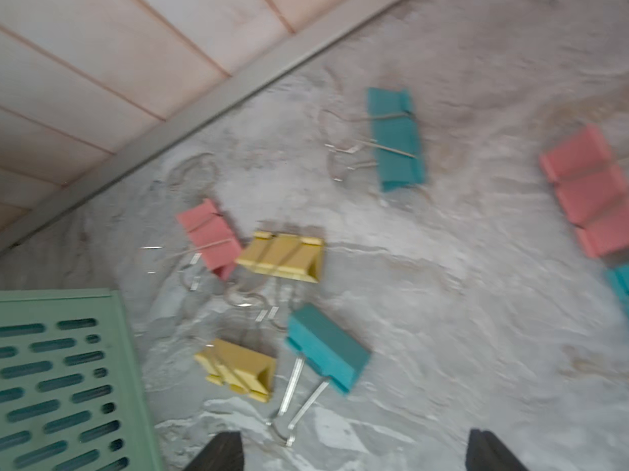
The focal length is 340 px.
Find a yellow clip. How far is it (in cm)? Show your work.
Location: (236, 366)
Edges: (195, 354), (271, 381)
Size in pixels = sqrt((271 - 195)**2 + (381 - 354)**2) = 81 px
Physical size ~ 5.3 cm
Depth = focal length * physical size / size in pixels = 340 * 5.3 / 81 = 22.2 cm
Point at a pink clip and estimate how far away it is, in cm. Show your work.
Location: (212, 238)
Edges: (196, 250), (230, 229)
Size in pixels = sqrt((230 - 196)**2 + (250 - 229)**2) = 40 px
Physical size ~ 2.6 cm
Depth = focal length * physical size / size in pixels = 340 * 2.6 / 40 = 22.1 cm
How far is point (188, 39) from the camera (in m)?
0.241
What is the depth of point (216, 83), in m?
0.281
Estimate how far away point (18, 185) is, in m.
0.330
